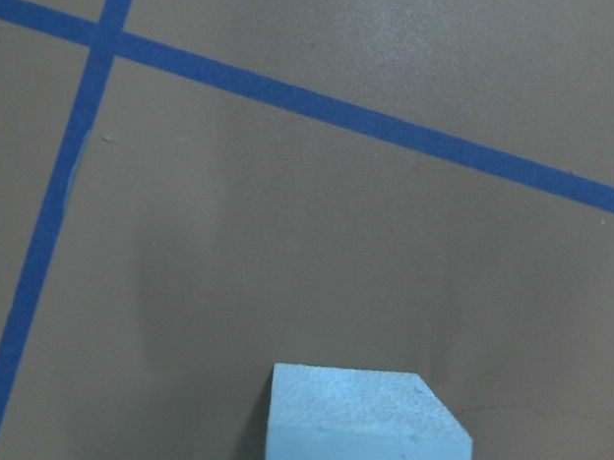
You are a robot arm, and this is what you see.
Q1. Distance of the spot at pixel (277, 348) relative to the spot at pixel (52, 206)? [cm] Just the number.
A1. 10.8

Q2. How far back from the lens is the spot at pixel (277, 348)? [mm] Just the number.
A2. 187

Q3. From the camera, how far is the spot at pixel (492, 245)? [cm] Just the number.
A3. 18.8

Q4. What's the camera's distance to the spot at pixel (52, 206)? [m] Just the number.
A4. 0.182

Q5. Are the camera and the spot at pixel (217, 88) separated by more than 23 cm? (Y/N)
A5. N

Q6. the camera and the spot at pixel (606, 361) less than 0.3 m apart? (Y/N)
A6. Y

